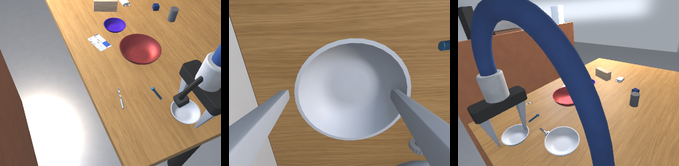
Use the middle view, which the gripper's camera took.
What distance is the bowl at (x=351, y=88) from the camera at (inches)?

5.1 inches

how far left or right do the fingers have to go to be in line with the bowl at (x=351, y=88)
[inches]

right 0.4 inches

